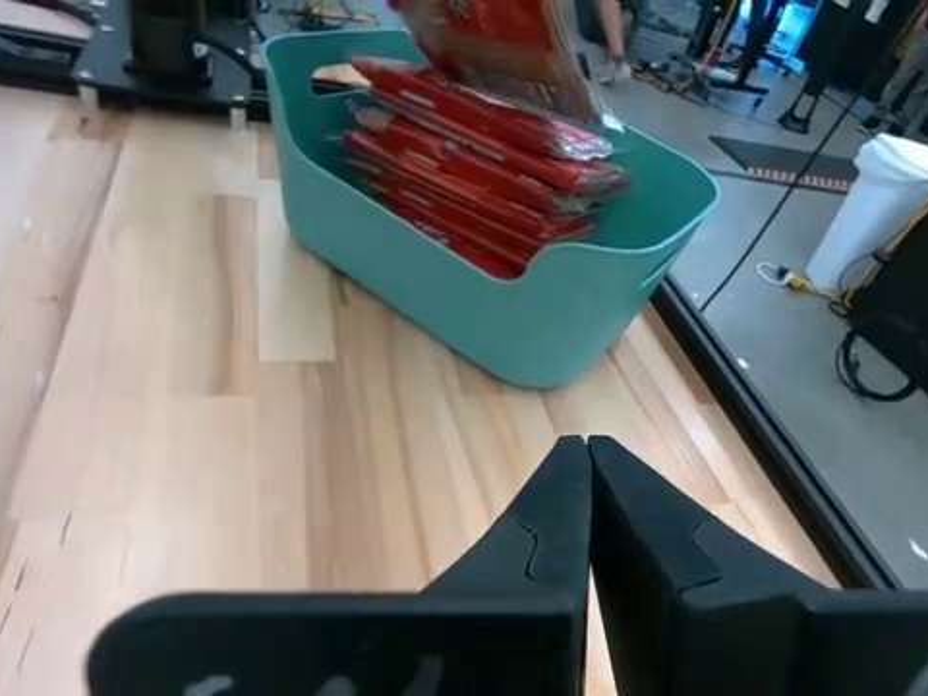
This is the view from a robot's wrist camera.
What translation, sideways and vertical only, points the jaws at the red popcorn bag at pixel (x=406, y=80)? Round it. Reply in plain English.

Needs 9 cm left and 8 cm up to point at the red popcorn bag at pixel (x=406, y=80).

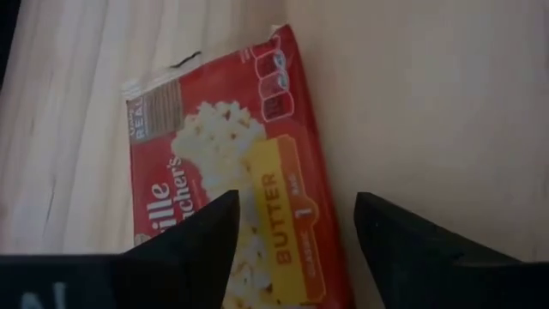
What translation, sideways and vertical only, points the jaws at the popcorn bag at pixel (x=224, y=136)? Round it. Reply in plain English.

Needs 3 cm left and 2 cm up to point at the popcorn bag at pixel (x=224, y=136).

